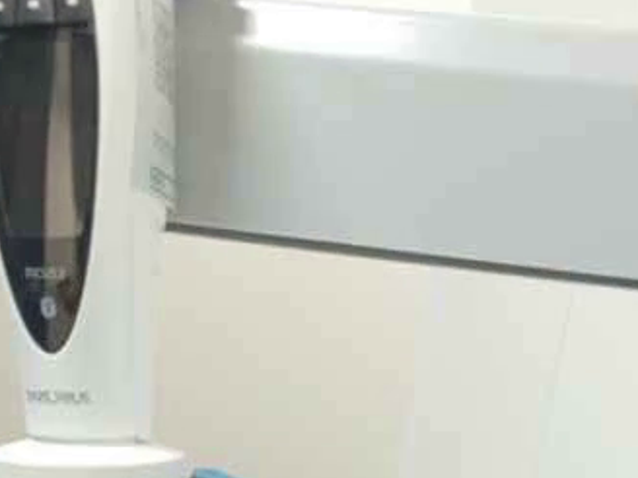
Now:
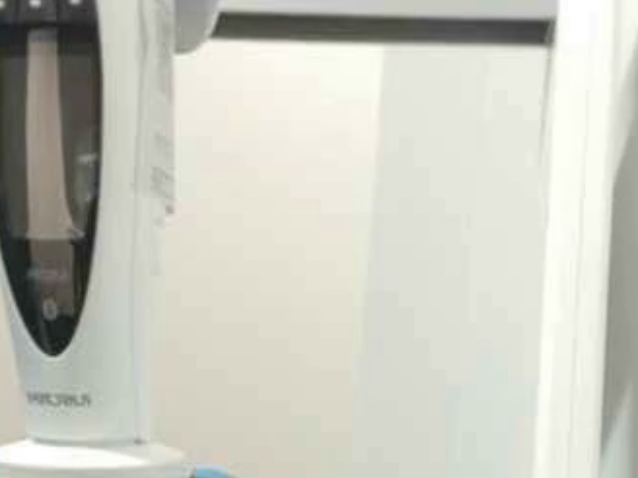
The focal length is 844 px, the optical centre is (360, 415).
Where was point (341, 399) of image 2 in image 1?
[386, 401]
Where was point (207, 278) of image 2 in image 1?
[246, 255]
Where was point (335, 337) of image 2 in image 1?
[384, 331]
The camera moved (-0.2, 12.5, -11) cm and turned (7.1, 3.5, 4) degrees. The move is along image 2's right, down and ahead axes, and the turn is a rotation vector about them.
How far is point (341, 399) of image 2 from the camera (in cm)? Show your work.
In image 1: (386, 401)
Lens distortion: small
Without the rotation = (386, 401) rotated by (-7.1, -3.5, -4) degrees = (337, 506)
Disparity in y = 506 − 399 = 107 px
Pixels from centre = 506 − 415 = 91 px
Depth = (focal length × move down − pixels from centre × move ahead) ÷ disparity = (844 × 12.5 − 91 × (-11)) ÷ 107 = (10550 − (-1001)) ÷ 107 = 11551 ÷ 107 = 108.0 cm
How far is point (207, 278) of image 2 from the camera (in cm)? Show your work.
In image 1: (246, 255)
Lens distortion: small
Without the rotation = (246, 255) rotated by (-7.1, -3.5, -4) degrees = (188, 370)
Disparity in y = 370 − 278 = 92 px
Pixels from centre = 370 − 415 = -45 px
Depth = (focal length × move down − pixels from centre × move ahead) ÷ disparity = (844 × 12.5 − (-45) × (-11)) ÷ 92 = (10550 − 495) ÷ 92 = 10055 ÷ 92 = 109.3 cm
